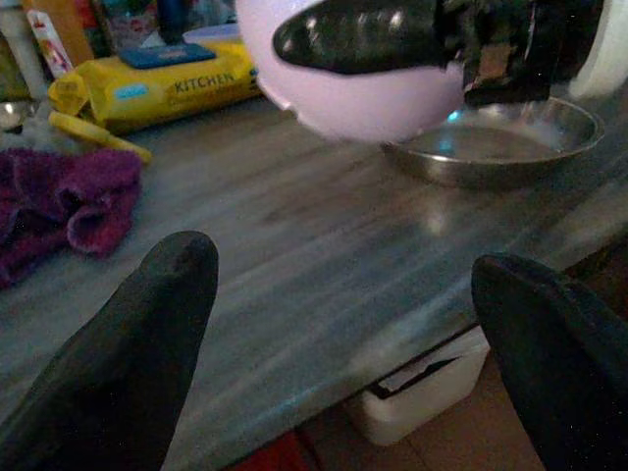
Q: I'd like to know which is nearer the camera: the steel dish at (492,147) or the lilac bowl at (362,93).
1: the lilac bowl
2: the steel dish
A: 1: the lilac bowl
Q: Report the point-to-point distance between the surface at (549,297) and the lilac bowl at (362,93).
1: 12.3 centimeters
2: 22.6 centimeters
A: 1: 12.3 centimeters
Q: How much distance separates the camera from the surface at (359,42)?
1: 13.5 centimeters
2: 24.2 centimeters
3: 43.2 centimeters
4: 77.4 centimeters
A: 1: 13.5 centimeters
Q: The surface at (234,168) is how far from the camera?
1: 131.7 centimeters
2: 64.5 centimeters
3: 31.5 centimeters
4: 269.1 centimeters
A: 3: 31.5 centimeters
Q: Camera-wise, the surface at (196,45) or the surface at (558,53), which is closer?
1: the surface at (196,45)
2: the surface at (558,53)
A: 2: the surface at (558,53)
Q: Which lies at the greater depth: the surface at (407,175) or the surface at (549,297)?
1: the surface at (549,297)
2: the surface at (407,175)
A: 2: the surface at (407,175)
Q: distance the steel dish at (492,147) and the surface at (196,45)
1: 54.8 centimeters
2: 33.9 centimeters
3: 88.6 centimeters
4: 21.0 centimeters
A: 2: 33.9 centimeters
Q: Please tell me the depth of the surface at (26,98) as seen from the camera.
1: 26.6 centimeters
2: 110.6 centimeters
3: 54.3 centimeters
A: 3: 54.3 centimeters
